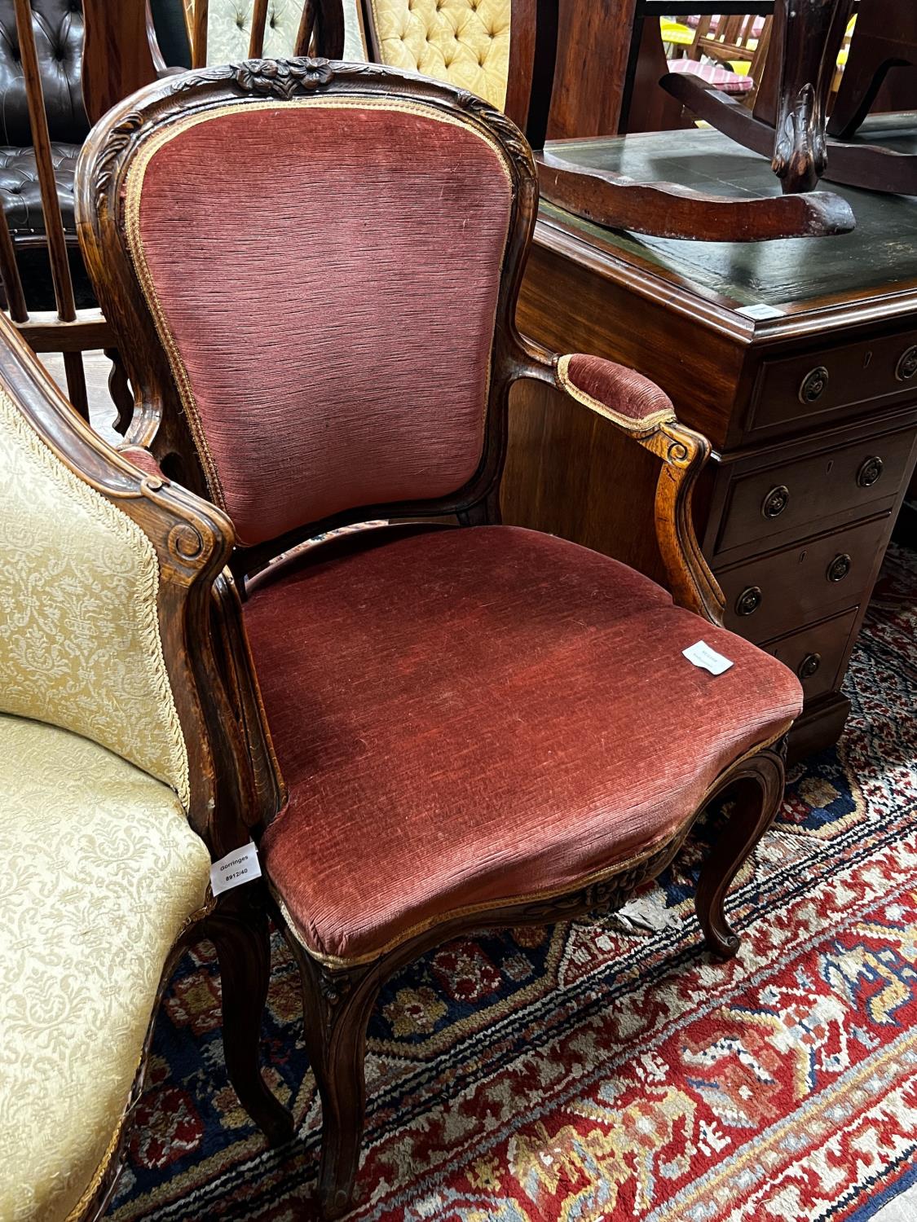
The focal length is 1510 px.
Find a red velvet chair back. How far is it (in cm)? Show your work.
Position in the image: (330, 292)
Opposite edges: (290, 61), (371, 516)
Apparent size = sqrt((371 - 290)^2 + (516 - 61)^2) = 462 px
Physical size ≈ 50.2 cm
Depth = focal length * physical size / apparent size = 1510 * 50.2 / 462 = 164.1 cm
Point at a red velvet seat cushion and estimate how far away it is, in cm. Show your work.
Position in the image: (484, 727)
Opposite edges: (284, 771), (773, 659)
Apparent size = sqrt((773 - 284)^2 + (771 - 659)^2) = 502 px
Physical size ≈ 51.3 cm
Depth = focal length * physical size / apparent size = 1510 * 51.3 / 502 = 154.3 cm
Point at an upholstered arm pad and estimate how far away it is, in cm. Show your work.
Position in the image: (615, 393)
Opposite edges: (557, 363), (674, 420)
Apparent size = sqrt((674 - 557)^2 + (420 - 363)^2) = 130 px
Physical size ≈ 14.8 cm
Depth = focal length * physical size / apparent size = 1510 * 14.8 / 130 = 171.9 cm
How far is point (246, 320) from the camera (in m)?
1.589
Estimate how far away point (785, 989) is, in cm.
187.5
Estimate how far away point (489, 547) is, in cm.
180.1
